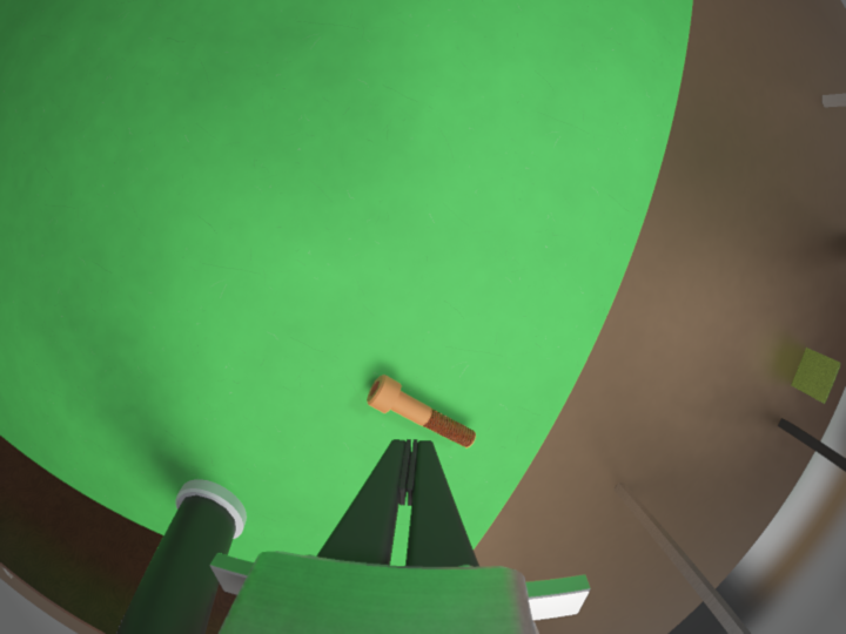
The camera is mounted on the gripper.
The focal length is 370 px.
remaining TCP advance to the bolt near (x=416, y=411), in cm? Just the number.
16.3
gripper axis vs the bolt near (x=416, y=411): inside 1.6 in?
no
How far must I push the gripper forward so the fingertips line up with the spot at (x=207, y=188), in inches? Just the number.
5.8
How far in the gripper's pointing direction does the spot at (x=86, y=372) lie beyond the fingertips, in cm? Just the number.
12.0
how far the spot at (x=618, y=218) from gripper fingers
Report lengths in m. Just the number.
0.311
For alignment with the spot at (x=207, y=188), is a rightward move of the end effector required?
no
